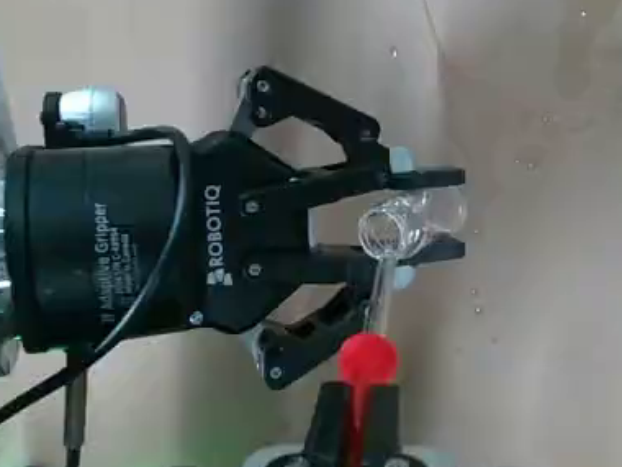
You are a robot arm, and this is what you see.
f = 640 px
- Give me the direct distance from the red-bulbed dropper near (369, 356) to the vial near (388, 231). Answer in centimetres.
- It comes to 9.9 cm.
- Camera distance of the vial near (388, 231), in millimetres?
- Roughly 261 mm.
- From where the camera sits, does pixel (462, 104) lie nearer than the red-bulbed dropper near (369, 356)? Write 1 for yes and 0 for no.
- 0
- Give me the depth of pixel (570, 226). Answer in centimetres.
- Pixel (570, 226) sits about 38.8 cm away.
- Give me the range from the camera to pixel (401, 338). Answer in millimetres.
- It's roughly 491 mm from the lens.
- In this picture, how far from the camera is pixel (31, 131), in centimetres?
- Pixel (31, 131) sits about 74.3 cm away.
